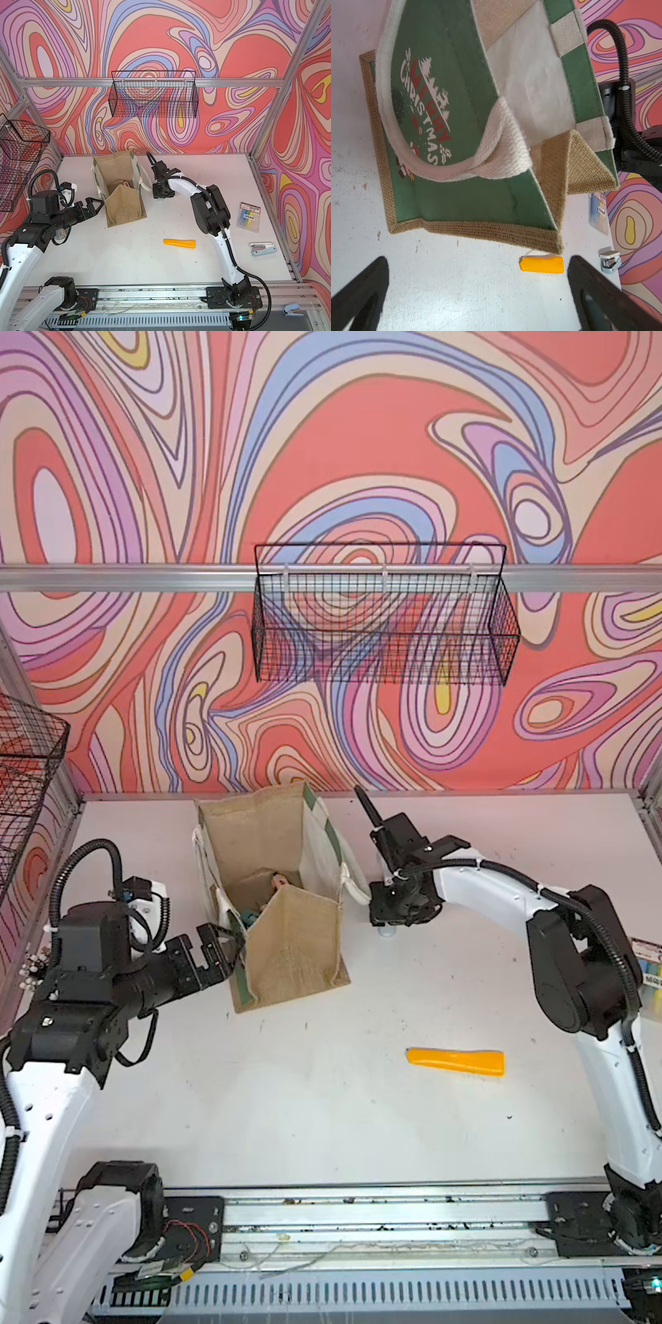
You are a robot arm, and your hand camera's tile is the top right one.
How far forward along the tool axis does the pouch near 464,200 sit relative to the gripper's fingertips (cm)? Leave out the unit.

6.0

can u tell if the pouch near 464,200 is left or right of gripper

left

